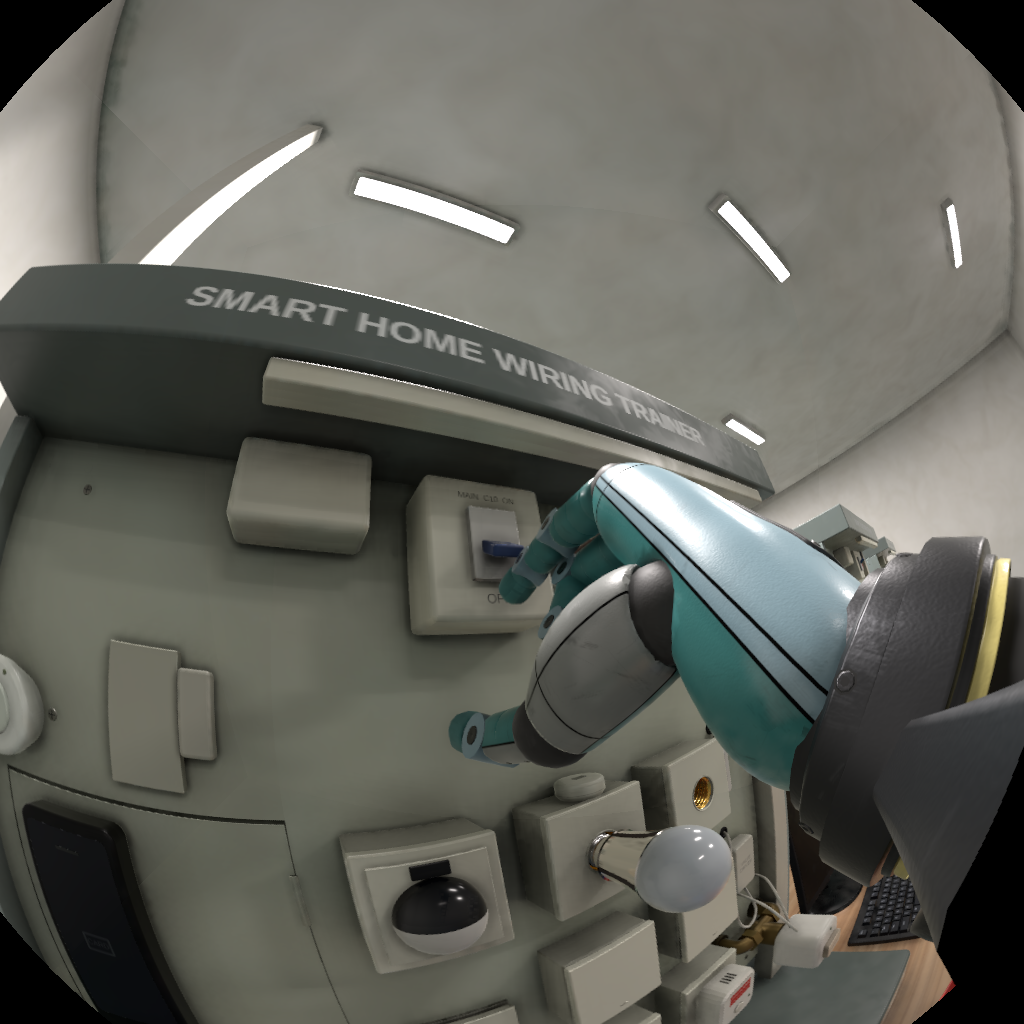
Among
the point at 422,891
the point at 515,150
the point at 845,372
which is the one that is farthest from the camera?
the point at 845,372

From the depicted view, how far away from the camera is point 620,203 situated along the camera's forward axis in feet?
3.76

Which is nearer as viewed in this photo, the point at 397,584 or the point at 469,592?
the point at 469,592

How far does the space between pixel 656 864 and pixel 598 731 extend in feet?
0.47

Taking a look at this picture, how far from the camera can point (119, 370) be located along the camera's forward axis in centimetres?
13.5

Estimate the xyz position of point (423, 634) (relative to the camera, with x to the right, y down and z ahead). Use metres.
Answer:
(-0.060, 0.083, 0.251)

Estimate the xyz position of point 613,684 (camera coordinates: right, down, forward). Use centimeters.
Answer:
(2.4, 4.0, 8.3)

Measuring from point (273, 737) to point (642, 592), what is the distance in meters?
0.23

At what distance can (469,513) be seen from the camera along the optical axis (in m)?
0.25

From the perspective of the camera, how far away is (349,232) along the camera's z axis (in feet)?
3.67

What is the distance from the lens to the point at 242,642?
19.1 centimetres

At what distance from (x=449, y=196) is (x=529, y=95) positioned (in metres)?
0.48

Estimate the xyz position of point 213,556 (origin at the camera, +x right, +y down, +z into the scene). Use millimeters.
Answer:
(-194, 29, 202)

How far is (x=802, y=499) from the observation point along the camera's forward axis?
3.69m

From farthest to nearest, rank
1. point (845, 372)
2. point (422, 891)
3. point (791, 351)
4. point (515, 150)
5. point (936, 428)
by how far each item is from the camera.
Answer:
1. point (936, 428)
2. point (845, 372)
3. point (791, 351)
4. point (515, 150)
5. point (422, 891)

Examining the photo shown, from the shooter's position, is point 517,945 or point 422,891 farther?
point 517,945

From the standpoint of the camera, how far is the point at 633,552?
0.10m

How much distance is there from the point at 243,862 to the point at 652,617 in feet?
0.87

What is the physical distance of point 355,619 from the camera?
237 mm

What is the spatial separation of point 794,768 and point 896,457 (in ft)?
15.79

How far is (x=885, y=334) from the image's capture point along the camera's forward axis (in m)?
1.69

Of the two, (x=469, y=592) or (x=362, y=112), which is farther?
(x=362, y=112)

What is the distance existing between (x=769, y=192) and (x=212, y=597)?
2.08 metres
